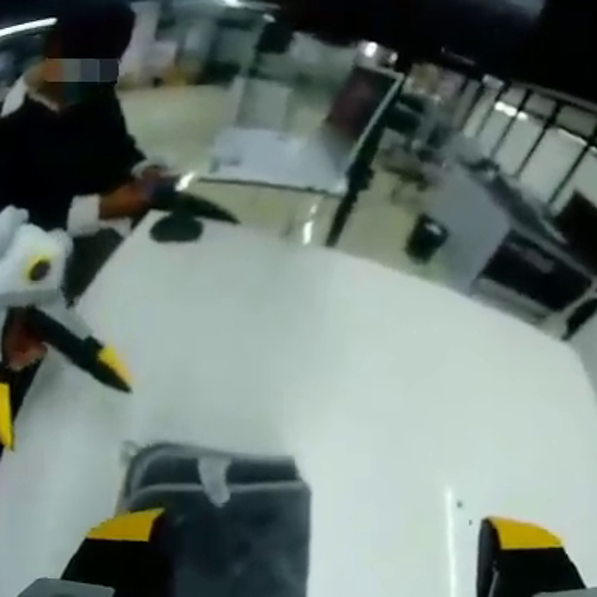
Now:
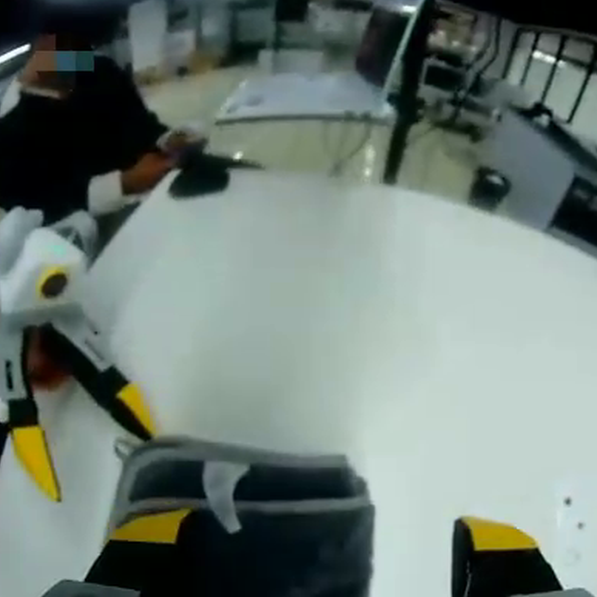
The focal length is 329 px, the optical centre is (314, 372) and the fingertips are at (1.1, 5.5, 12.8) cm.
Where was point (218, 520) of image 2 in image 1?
[207, 497]
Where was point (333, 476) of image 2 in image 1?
[285, 469]
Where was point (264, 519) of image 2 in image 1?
[234, 495]
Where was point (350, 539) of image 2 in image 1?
[293, 509]
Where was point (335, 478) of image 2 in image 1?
[286, 471]
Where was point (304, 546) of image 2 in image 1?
[260, 514]
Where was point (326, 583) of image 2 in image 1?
[275, 543]
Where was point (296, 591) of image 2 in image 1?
[257, 546]
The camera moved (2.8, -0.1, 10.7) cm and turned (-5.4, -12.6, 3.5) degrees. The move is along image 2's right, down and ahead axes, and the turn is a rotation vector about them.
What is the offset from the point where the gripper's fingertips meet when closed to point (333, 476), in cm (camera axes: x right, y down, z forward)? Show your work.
Same point in image 1: (285, 469)
Lens distortion: small
Without the rotation = (285, 469) rotated by (5.4, 12.6, -3.5) degrees = (362, 436)
Shift in y = 436 − 476 = -40 px
Pixels from centre = 436 − 372 = 64 px
Depth = (focal length × move down − pixels from centre × move ahead) / shift = (329 × (-0.1) − 64 × 10.7) / (-40) = (-32.9 − 684.8) / (-40) = -717.7 / (-40) = 17.9 cm
Right of the camera ≈ 1.1 cm
Down from the camera ≈ 5.9 cm
From the fingertips = (right, down, depth) − fingertips = (1.1, 5.9, 17.9) − (1.1, 5.5, 12.8) = (0.0, 0.4, 5.1) cm
Between the fingers? no
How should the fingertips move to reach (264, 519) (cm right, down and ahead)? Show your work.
Same point in image 1: (234, 495)
Lens distortion: large, but it has little effect on this depth
Without the rotation = (234, 495) rotated by (5.4, 12.6, -3.5) degrees = (315, 460)
Shift in y = 460 − 519 = -59 px
Pixels from centre = 460 − 372 = 88 px
Depth = (focal length × move down − pixels from centre × move ahead) / shift = (329 × (-0.1) − 88 × 10.7) / (-59) = (-32.9 − 941.6) / (-59) = -974.5 / (-59) = 16.5 cm
Right of the camera ≈ -2.7 cm
Down from the camera ≈ 8.0 cm
From the fingertips = (right, down, depth) − fingertips = (-2.7, 8.0, 16.5) − (1.1, 5.5, 12.8) = (-3.8, 2.5, 3.7) cm
Between the fingers? no
